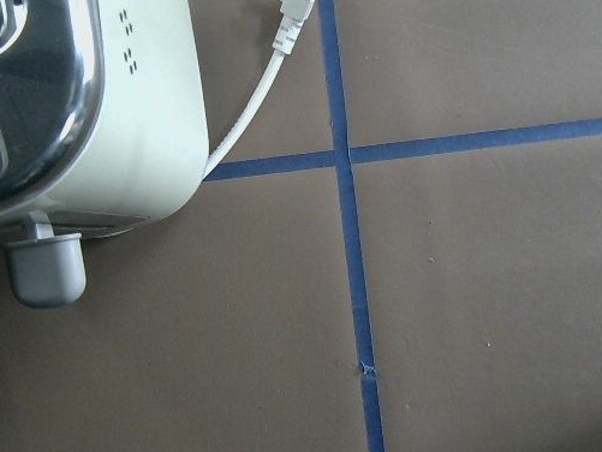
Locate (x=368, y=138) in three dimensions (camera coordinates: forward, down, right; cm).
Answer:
(34.4, -5.3, 4.1)

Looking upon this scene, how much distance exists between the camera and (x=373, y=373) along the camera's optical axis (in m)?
0.345

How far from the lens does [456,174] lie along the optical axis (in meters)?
0.342

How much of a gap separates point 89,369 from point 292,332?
13.0 cm

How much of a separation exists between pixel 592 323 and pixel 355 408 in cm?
15.7

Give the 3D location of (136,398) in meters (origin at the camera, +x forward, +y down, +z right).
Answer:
(0.352, 0.109, -0.104)

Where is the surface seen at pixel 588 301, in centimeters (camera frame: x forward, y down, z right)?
(33.8, 4.7, 17.8)

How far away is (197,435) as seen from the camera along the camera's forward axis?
0.351m

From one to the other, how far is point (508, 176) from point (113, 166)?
0.238 meters

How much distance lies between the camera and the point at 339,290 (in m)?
0.346

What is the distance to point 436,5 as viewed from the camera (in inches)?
13.42

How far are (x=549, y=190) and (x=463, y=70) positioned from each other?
0.091 m

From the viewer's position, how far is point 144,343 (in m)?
0.352

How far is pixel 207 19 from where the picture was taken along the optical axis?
13.66 inches

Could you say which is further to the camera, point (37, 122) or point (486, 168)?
point (486, 168)

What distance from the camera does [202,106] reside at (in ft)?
1.077

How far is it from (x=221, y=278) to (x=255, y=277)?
0.021 metres

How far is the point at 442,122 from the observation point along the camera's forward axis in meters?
0.341

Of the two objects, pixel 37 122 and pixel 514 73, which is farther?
pixel 514 73

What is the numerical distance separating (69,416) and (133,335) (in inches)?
2.62

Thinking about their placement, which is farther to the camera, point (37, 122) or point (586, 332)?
point (586, 332)
